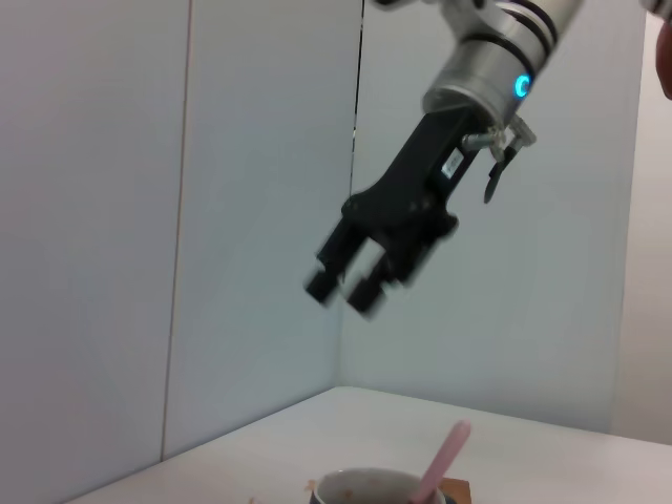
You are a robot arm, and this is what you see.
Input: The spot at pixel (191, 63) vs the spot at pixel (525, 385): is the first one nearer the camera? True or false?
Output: True.
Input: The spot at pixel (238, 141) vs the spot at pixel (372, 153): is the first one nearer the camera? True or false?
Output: True.
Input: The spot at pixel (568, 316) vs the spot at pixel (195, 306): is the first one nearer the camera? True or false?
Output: False.
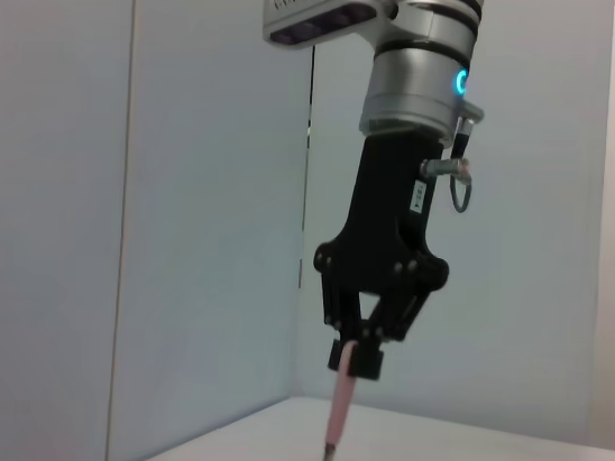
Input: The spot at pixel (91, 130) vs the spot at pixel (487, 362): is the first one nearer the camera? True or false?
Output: True.
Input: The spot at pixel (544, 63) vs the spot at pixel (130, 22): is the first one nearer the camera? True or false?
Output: False.
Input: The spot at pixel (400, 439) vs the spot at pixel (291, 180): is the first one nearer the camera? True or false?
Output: True.
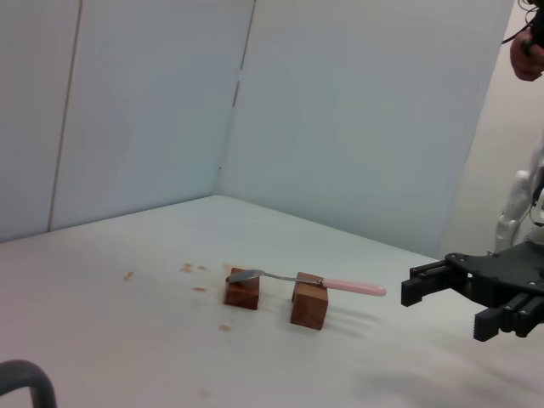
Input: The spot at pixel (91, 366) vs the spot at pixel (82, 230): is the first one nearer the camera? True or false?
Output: True.
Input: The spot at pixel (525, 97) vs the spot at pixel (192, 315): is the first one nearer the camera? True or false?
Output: False.
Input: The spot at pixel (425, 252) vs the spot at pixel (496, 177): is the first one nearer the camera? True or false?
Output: True.
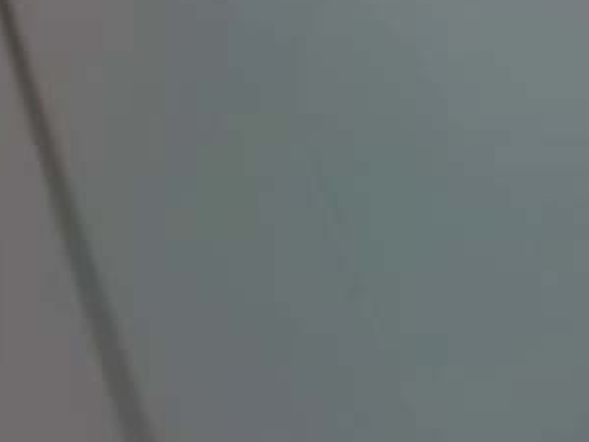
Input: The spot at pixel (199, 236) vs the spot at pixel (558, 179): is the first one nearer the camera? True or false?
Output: True.
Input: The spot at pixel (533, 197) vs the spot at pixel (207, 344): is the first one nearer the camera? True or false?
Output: False.
